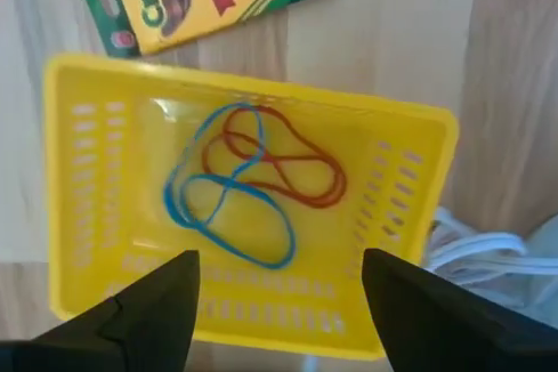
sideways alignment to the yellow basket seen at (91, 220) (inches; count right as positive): -3.4
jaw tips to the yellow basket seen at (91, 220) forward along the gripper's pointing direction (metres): 0.062
